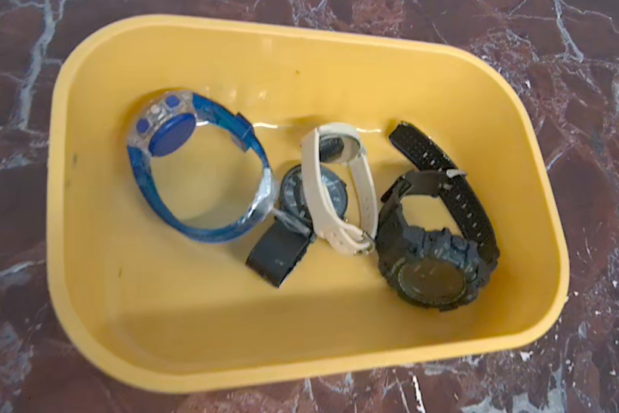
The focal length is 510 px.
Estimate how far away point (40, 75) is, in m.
0.280
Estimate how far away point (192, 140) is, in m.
0.290
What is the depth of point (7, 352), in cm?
23.3
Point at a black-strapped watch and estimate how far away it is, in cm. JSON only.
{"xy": [436, 266], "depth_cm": 26.9}
